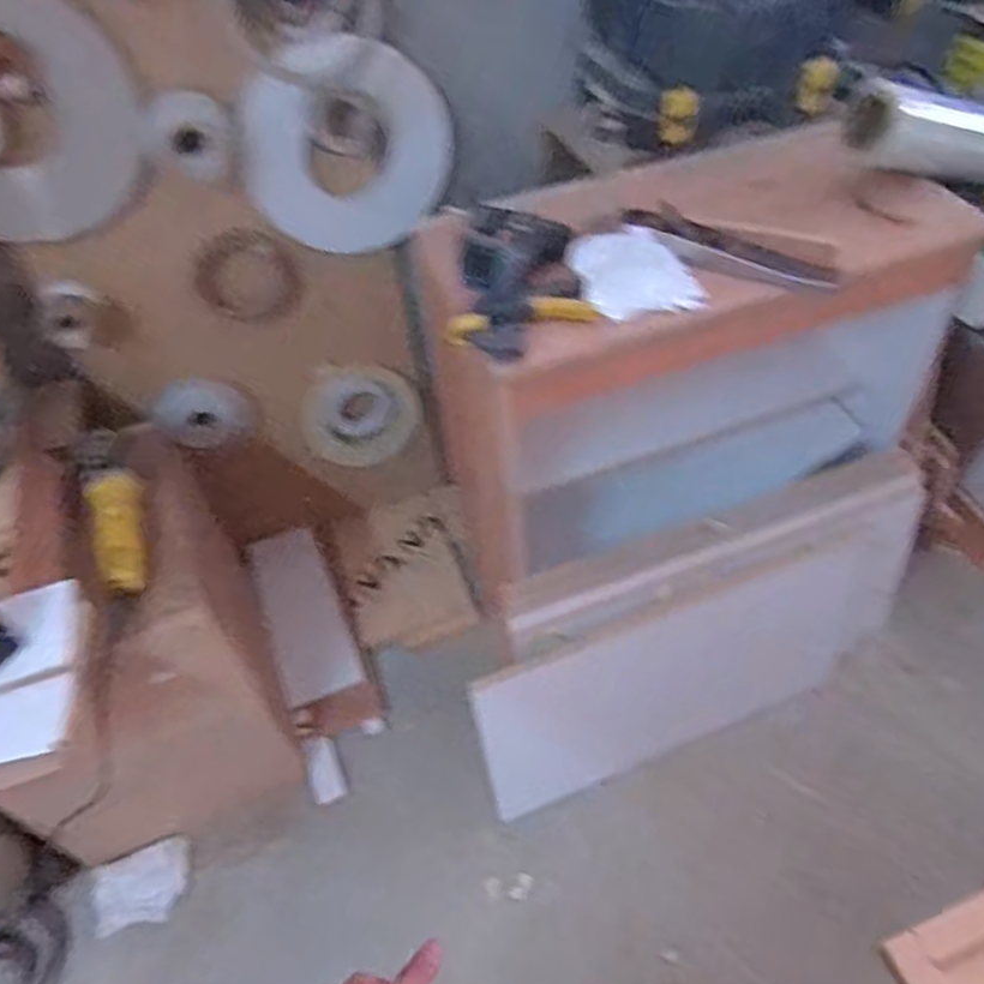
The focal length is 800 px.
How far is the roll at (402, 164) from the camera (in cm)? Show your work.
Edge pixels: (241, 144), (453, 144)
Actual size ≈ 37.8 cm
Size in the image = 453 - 241 = 212 px
Depth = focal length × actual size / size in the image = 800 × 37.8 / 212 = 142.6 cm
